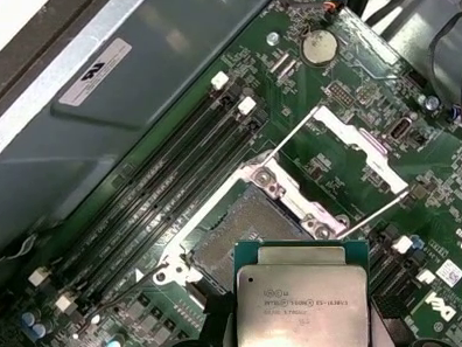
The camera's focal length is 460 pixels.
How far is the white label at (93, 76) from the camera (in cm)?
16.2
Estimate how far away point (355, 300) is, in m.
0.14
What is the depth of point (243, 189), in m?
0.27
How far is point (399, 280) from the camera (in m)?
0.26
